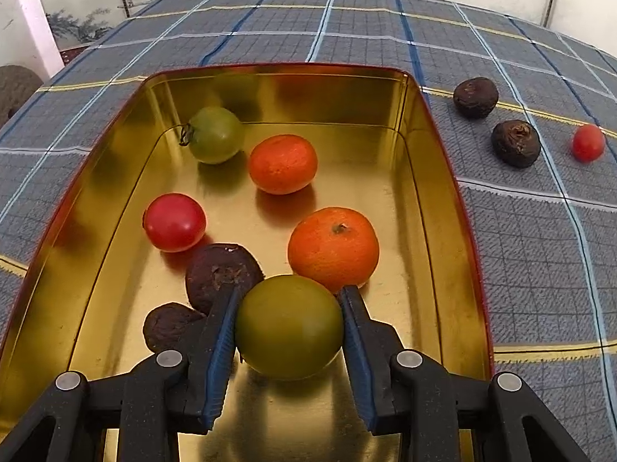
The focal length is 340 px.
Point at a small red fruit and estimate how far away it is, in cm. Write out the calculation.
Position in the image: (174, 222)
Endpoints: (161, 195), (188, 249)
Span in pixels = √((188 - 161)² + (249 - 195)²) = 60 px
Real span ≈ 2.9 cm
Depth = focal length × real span / span in pixels = 340 × 2.9 / 60 = 16.4 cm
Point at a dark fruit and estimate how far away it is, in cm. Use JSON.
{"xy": [515, 139], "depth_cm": 19.3}
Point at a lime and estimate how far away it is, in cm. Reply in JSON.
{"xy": [289, 326], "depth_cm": 9.4}
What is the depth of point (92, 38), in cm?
122.0
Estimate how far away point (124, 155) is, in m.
0.187
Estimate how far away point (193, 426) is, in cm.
6.1
